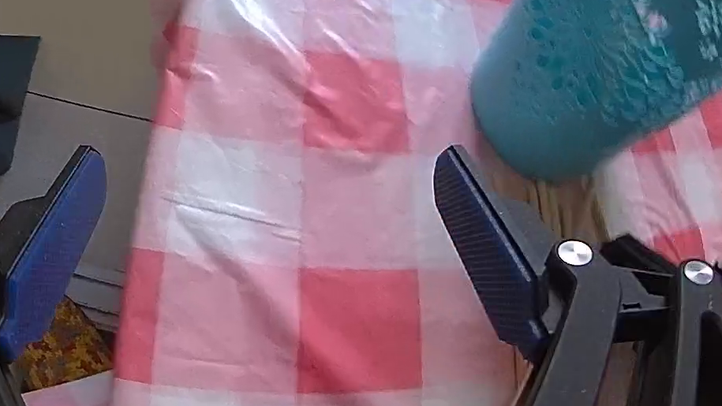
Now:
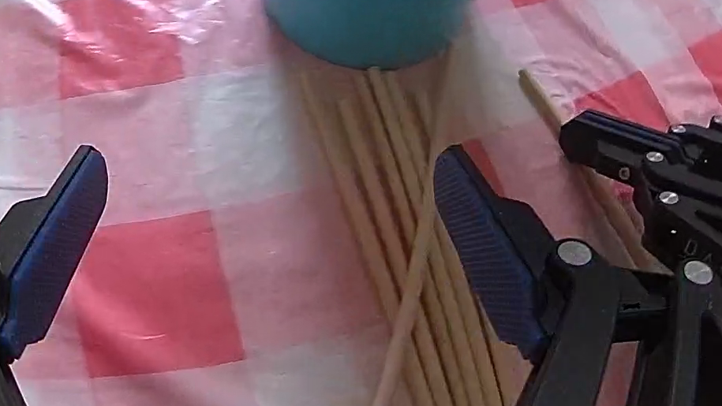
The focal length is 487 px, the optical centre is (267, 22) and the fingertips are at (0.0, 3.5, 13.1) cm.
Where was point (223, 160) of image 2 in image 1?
[432, 231]
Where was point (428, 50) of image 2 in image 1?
[575, 176]
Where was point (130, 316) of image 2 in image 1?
[345, 345]
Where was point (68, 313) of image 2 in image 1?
[294, 338]
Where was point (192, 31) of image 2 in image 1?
[417, 113]
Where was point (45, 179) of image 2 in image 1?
[284, 217]
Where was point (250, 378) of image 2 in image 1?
[422, 403]
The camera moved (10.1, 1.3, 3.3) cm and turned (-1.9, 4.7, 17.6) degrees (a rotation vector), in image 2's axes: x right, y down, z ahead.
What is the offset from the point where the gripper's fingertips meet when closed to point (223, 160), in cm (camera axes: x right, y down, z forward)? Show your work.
Match in image 1: (432, 231)
Lens distortion: too large to triangulate
Depth: about 17.8 cm
Right of the camera: about -1.7 cm
Down from the camera: about 5.2 cm
From the fingertips = (right, down, depth) - fingertips = (-1.7, 5.2, 17.8) - (0.0, 3.5, 13.1) = (-1.7, 1.7, 4.7) cm
Would closing now pinch that exact spot? no
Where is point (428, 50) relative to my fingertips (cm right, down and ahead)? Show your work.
Match in image 1: (575, 176)
Lens distortion: too large to triangulate
Depth: about 20.0 cm
Right of the camera: about 6.9 cm
Down from the camera: about 1.2 cm
From the fingertips = (right, down, depth) - fingertips = (6.9, 1.2, 20.0) - (0.0, 3.5, 13.1) = (6.9, -2.3, 6.9) cm
Would closing now pinch that exact spot? no
